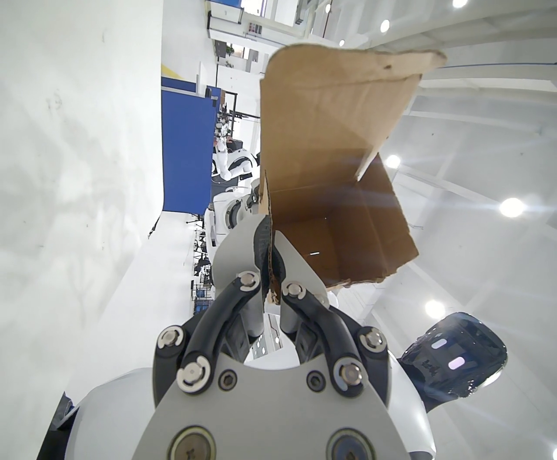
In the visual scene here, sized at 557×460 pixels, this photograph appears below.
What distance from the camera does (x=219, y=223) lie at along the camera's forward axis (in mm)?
406

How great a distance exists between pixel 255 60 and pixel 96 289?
8261 millimetres

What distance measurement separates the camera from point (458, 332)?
46.8cm

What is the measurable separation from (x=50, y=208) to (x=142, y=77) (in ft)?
1.122

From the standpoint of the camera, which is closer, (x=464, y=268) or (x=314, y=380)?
(x=314, y=380)

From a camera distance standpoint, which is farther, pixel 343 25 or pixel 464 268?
pixel 343 25

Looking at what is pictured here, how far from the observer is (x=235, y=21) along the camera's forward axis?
512.2 centimetres

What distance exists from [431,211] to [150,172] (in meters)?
5.778

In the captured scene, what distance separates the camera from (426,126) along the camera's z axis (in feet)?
15.461

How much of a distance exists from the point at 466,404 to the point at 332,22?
10.104 metres

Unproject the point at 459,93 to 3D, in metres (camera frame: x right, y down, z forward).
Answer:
(3.974, -3.000, 4.028)

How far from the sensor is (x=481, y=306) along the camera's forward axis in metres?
3.823

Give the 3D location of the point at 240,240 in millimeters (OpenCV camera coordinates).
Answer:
(-16, 3, 109)

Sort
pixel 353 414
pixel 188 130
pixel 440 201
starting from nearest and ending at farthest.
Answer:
pixel 353 414 → pixel 188 130 → pixel 440 201

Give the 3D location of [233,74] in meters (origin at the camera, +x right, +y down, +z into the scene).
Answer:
(-1.156, -4.878, 6.116)

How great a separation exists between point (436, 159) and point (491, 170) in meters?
1.118

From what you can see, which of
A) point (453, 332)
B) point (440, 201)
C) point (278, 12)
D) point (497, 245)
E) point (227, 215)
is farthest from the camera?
point (278, 12)

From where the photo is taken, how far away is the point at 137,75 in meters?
0.361

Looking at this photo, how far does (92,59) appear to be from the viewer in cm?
22.4

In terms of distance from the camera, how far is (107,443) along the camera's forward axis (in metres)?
0.267

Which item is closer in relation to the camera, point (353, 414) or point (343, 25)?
point (353, 414)

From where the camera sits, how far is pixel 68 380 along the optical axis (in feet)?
0.715

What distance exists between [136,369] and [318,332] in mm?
507
